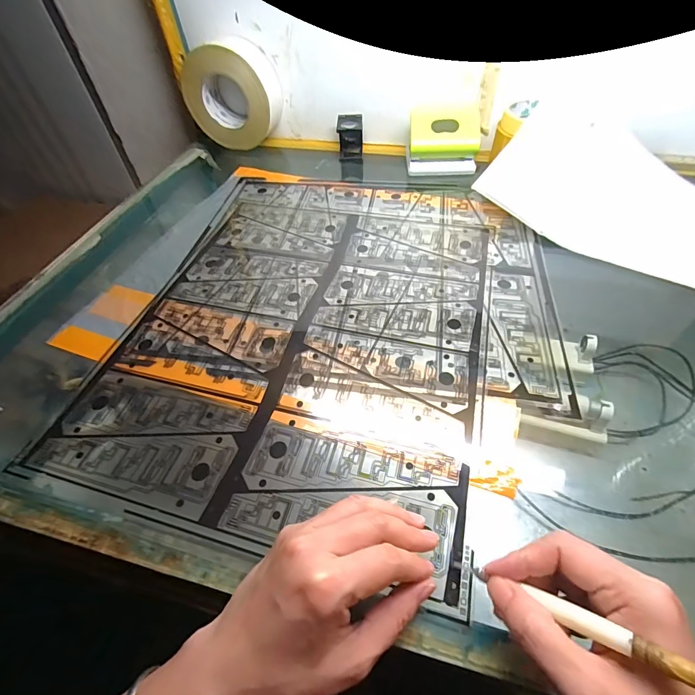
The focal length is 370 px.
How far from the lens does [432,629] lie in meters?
0.216

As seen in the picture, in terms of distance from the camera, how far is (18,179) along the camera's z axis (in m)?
0.932

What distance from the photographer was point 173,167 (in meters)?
0.616

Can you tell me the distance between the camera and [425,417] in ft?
0.974

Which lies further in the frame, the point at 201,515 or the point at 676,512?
the point at 676,512

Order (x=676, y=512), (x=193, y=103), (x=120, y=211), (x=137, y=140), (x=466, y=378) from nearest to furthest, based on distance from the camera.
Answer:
1. (x=466, y=378)
2. (x=676, y=512)
3. (x=120, y=211)
4. (x=193, y=103)
5. (x=137, y=140)

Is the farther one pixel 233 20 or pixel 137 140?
pixel 137 140

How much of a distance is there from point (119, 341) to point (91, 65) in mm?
694

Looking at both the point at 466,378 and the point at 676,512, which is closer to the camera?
the point at 466,378

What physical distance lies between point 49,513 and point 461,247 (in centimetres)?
45.5

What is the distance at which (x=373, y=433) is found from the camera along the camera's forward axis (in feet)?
0.955

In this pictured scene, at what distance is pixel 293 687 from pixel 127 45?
88.3cm

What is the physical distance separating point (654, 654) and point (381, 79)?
0.689 m

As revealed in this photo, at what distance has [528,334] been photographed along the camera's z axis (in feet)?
1.143

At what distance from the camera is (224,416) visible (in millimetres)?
307

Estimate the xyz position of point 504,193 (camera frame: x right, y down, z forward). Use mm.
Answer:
(192, -188, 455)

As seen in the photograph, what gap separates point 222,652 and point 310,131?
2.249ft

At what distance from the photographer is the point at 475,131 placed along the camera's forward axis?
20.90 inches

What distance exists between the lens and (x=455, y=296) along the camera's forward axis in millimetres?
386

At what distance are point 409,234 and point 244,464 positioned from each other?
0.327m

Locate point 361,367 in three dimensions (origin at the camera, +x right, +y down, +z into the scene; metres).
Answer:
(0.013, 0.018, 0.332)

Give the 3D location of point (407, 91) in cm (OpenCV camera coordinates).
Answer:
(9.3, -39.8, 57.8)

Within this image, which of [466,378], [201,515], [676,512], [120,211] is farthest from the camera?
[120,211]
